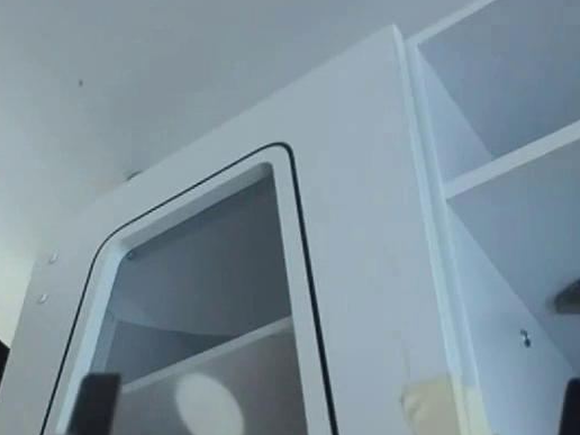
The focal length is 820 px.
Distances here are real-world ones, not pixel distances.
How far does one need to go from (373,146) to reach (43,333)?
0.682 ft

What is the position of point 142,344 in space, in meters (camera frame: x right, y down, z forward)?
(-0.081, 0.070, 0.443)

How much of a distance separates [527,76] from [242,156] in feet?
0.476

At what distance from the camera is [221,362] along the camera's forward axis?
0.366 metres

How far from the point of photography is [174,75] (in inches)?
20.08

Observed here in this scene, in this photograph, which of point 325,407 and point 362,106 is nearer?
point 325,407

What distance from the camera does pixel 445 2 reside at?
47.9 cm

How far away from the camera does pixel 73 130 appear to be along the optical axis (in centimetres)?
53.9

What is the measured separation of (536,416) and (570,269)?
0.261 ft

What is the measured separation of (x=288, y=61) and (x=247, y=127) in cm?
8.0

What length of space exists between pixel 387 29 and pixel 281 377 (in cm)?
18.0

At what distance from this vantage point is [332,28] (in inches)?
19.27

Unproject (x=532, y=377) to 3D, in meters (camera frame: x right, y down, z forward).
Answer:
(0.094, 0.063, 0.334)

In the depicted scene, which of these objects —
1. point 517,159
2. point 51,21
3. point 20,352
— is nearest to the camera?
point 517,159

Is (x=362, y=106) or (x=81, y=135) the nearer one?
(x=362, y=106)

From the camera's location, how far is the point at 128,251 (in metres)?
0.454

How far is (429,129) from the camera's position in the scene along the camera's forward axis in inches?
14.82

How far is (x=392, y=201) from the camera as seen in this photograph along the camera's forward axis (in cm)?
33.9

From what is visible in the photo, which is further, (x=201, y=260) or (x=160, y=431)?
(x=201, y=260)

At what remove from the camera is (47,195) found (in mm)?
578

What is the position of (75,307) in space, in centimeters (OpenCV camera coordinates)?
(-11.7, 4.9, 43.7)

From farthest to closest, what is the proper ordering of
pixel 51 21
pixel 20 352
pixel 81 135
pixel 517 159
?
pixel 81 135 → pixel 51 21 → pixel 20 352 → pixel 517 159

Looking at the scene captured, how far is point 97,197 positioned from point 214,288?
0.531ft
